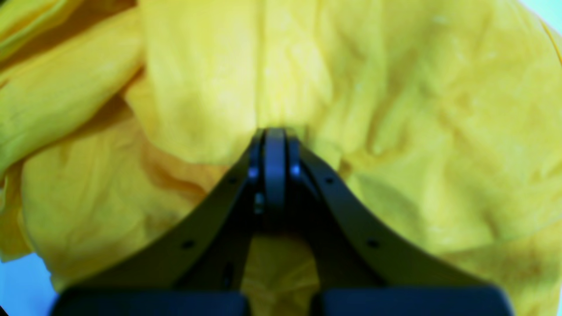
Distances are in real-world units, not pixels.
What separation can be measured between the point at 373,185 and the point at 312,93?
0.055m

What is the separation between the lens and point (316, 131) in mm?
122

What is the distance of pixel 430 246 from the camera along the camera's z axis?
0.112 meters

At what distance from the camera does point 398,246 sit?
0.186 feet

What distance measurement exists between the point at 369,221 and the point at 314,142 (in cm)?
6.2

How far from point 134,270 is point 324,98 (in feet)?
0.346

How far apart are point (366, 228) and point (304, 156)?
0.043 meters

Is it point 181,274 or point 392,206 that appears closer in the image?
point 181,274

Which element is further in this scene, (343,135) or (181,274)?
(343,135)

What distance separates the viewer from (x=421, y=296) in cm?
3.7

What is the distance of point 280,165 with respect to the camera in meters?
0.092

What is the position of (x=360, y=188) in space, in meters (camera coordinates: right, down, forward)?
(0.038, 0.015, 0.116)

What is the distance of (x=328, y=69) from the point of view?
124 mm

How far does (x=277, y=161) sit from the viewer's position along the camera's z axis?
0.093 m

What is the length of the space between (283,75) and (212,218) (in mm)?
85

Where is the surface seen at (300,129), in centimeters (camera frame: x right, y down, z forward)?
(1.0, -1.5, 12.2)

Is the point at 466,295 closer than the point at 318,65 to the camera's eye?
Yes

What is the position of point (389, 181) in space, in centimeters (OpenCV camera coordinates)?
(5.2, 1.1, 11.5)

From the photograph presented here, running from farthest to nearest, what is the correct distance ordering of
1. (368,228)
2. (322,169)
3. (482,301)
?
(322,169)
(368,228)
(482,301)

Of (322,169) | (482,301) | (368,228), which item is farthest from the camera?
(322,169)

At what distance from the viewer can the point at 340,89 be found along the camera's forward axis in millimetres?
123

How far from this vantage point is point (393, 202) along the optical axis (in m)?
0.115
